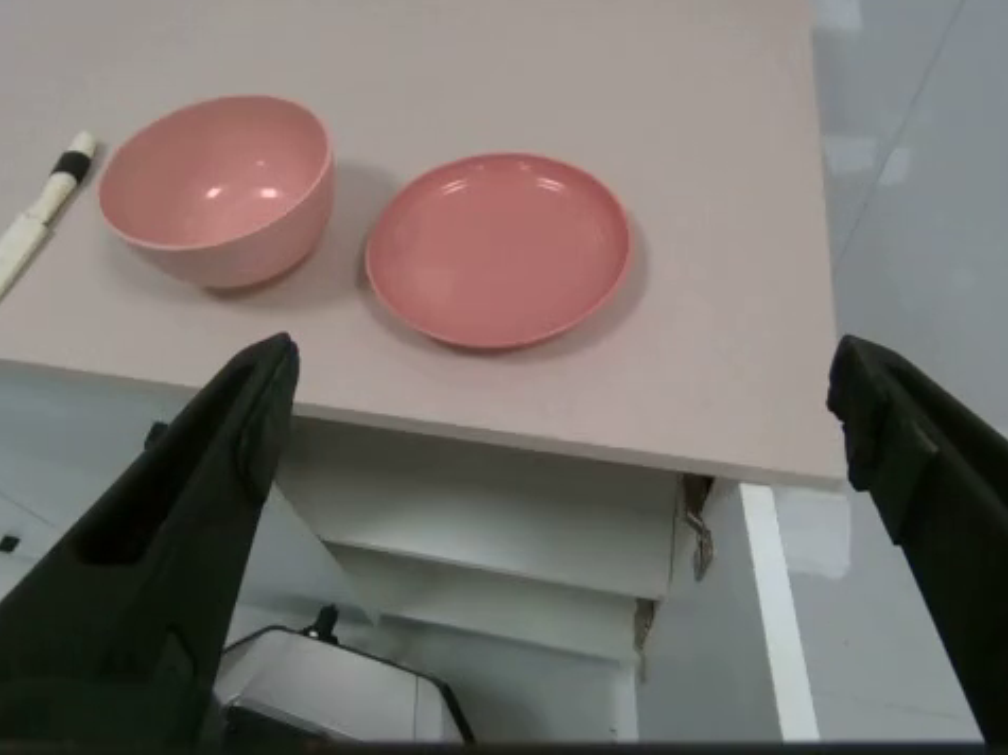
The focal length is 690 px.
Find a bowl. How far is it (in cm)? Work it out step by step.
Pixel: (217, 187)
Endpoints: (98, 192), (332, 192)
Apparent span = 332 - 98 = 234 px
True span ≈ 15.0 cm
Depth = focal length · true span / apparent span = 690 · 15.0 / 234 = 44.2 cm
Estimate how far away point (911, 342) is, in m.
1.086
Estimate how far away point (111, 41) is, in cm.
65.3
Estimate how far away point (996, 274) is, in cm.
93.8
